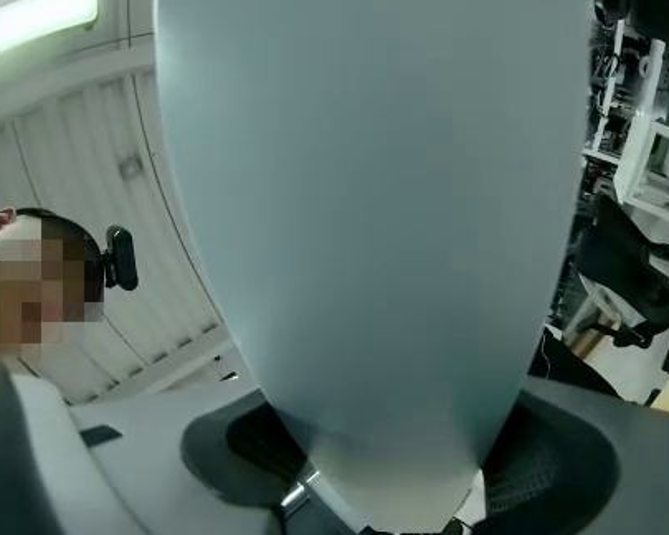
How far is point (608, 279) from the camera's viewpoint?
27.46 inches

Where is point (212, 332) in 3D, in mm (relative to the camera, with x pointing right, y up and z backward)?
(-1076, -569, -2156)

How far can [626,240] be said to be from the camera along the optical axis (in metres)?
0.68

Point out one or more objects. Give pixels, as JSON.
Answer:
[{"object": "folder", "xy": [365, 156]}]

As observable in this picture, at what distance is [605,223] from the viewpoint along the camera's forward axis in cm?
71.7

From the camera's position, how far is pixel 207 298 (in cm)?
203.6

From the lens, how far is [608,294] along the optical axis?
76.8 centimetres

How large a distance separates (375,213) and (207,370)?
279.0cm

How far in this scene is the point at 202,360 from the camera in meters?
2.02

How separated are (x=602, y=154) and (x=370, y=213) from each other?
2898mm

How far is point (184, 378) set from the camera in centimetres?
218.6

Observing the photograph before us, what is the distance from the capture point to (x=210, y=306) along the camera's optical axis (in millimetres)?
2081

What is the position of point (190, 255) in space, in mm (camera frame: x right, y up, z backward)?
(-1062, 76, -1797)
